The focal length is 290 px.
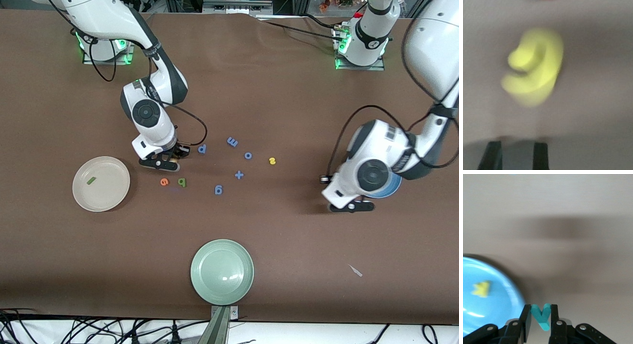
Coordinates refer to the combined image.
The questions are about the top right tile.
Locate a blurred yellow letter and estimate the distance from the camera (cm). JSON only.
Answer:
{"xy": [535, 65], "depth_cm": 15.2}

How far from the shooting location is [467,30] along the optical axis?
0.148 m

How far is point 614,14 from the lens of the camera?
14.8 cm

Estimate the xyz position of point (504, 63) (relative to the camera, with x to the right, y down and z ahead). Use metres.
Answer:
(-0.023, -0.012, 0.154)

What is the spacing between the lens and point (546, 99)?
0.161 meters

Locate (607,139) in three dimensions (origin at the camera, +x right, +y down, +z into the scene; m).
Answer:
(0.034, 0.030, 0.169)

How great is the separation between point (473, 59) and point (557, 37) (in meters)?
0.046

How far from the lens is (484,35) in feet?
0.489

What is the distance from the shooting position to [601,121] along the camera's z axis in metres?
0.166

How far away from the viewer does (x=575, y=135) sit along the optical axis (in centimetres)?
16.8

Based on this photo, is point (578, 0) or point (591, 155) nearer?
point (578, 0)

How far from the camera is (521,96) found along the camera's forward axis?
160 mm

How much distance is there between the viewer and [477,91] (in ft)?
0.519

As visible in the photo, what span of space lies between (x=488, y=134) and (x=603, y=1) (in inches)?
3.81

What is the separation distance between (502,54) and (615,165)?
0.092 meters

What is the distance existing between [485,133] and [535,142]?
0.094 feet

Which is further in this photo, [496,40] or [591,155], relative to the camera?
[591,155]
